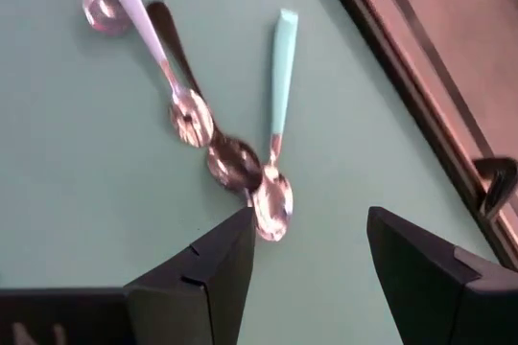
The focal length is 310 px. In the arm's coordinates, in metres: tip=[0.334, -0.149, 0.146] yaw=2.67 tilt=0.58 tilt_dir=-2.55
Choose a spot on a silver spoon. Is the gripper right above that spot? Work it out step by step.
Silver spoon: pixel (273, 195)
Spot straight below the gripper: (245, 219)
Gap right in the picture ≈ 0.021 m
Gap up in the picture ≈ 0.019 m
Picture right, in the arm's axes = (cos(yaw), sin(yaw)) = (cos(2.67), sin(2.67)) = (-0.891, 0.454)
Picture up, in the arm's axes = (-sin(yaw), cos(yaw)) = (-0.454, -0.891)
Move = gap right × picture right + gap up × picture up = 0.021 × (-0.891, 0.454) + 0.019 × (-0.454, -0.891) = (-0.027, -0.007) m
Goal = tip + move = (0.334, -0.149) + (-0.027, -0.007) = (0.307, -0.156) m
Distance to move = √((-0.027)² + (-0.007)²) = 0.028 m
Lined up (within 0.02 m)? 0.028 ≥ 0.02, so no
